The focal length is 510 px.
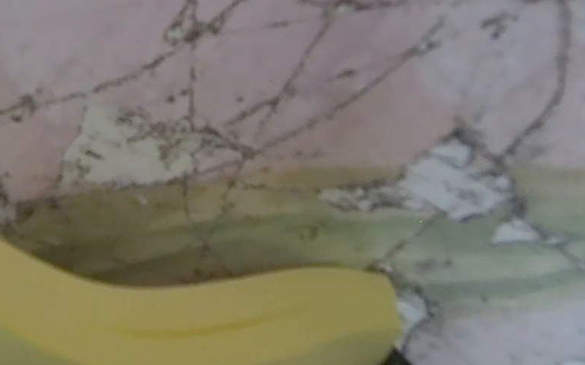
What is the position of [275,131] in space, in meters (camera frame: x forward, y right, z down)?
(0.081, -0.003, -0.008)

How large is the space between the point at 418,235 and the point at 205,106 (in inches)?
1.69

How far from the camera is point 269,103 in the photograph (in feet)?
0.258

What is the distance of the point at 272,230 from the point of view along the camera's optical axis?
90mm

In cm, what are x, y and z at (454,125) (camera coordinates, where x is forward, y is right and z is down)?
(8.8, 2.4, -0.9)

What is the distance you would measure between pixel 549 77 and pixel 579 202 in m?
0.023

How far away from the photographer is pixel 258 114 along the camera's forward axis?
79 millimetres

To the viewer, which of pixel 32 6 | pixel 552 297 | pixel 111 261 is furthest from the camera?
pixel 552 297

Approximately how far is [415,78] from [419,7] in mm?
10

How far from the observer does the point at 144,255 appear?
0.087 m

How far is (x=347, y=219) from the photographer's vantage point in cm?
9.3

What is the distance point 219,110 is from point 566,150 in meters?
0.056

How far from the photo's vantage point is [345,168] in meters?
0.088

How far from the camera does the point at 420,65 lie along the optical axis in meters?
0.082

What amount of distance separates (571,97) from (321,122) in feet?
0.124

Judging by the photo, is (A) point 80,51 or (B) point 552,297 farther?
(B) point 552,297

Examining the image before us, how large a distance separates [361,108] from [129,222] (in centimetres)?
4.1

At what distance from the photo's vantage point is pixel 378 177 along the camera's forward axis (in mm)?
90

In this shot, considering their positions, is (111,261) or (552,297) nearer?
(111,261)

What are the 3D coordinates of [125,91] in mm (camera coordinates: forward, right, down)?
(72, -25, -12)

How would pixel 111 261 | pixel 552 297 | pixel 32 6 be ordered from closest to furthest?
pixel 32 6
pixel 111 261
pixel 552 297

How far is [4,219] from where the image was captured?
3.05 inches
